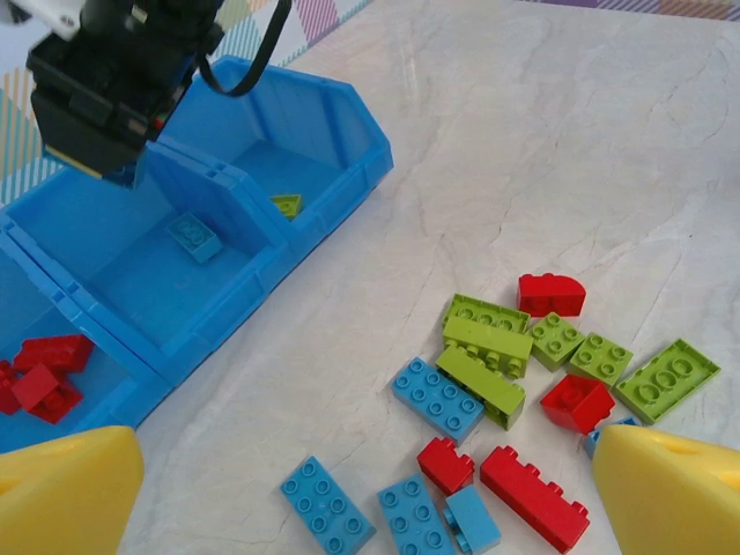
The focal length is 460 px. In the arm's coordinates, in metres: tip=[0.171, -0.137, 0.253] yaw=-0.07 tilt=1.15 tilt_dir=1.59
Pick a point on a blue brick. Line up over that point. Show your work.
Blue brick: pixel (338, 525)
Spot straight below the gripper: below the picture
Gap right in the picture: about -0.063 m
Gap up in the picture: about 0.030 m
Picture right, in the arm's axes = (cos(yaw), sin(yaw)) = (cos(-0.07), sin(-0.07)) = (0.998, -0.070)
Picture up, in the arm's axes = (-sin(yaw), cos(yaw)) = (0.070, 0.998)
Move = gap right * picture right + gap up * picture up = -0.063 * (0.998, -0.070) + 0.030 * (0.070, 0.998) = (-0.061, 0.034) m
Target = tip + move = (0.171, -0.137) + (-0.061, 0.034) = (0.110, -0.103) m
Distance to move = sqrt((-0.061)^2 + 0.034^2) = 0.070 m
Lined up to begin with (within 0.02 m)? 0.070 >= 0.02, so no
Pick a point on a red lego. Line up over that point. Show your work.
Red lego: pixel (559, 520)
Spot straight below the gripper: below the picture
Gap right in the picture: about 0.070 m
Gap up in the picture: about 0.024 m
Picture right, in the arm's axes = (cos(yaw), sin(yaw)) = (cos(-0.07), sin(-0.07)) = (0.998, -0.070)
Picture up, in the arm's axes = (-sin(yaw), cos(yaw)) = (0.070, 0.998)
Move = gap right * picture right + gap up * picture up = 0.070 * (0.998, -0.070) + 0.024 * (0.070, 0.998) = (0.072, 0.019) m
Target = tip + move = (0.171, -0.137) + (0.072, 0.019) = (0.243, -0.118) m
Distance to move = sqrt(0.072^2 + 0.019^2) = 0.074 m
Lined up to begin with (within 0.02 m)? 0.074 >= 0.02, so no
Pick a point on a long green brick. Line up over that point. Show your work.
Long green brick: pixel (679, 370)
Spot straight below the gripper: below the picture
Gap right in the picture: about 0.177 m
Gap up in the picture: about 0.118 m
Picture right, in the arm's axes = (cos(yaw), sin(yaw)) = (cos(-0.07), sin(-0.07)) = (0.998, -0.070)
Picture up, in the arm's axes = (-sin(yaw), cos(yaw)) = (0.070, 0.998)
Move = gap right * picture right + gap up * picture up = 0.177 * (0.998, -0.070) + 0.118 * (0.070, 0.998) = (0.185, 0.105) m
Target = tip + move = (0.171, -0.137) + (0.185, 0.105) = (0.356, -0.032) m
Distance to move = sqrt(0.185^2 + 0.105^2) = 0.213 m
Lined up to begin with (within 0.02 m)? 0.213 >= 0.02, so no
